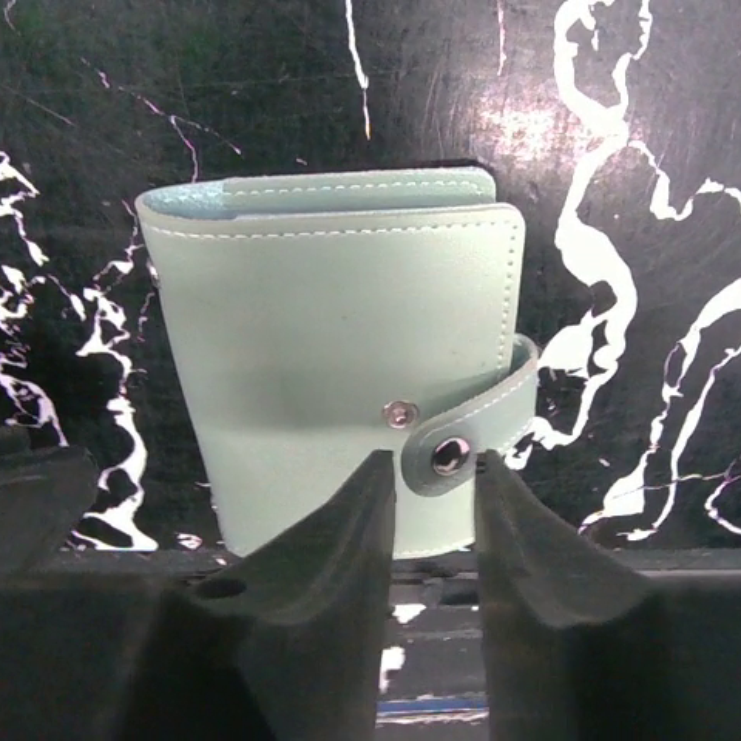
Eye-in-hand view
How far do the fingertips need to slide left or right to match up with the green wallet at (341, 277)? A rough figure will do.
0.02 m to the left.
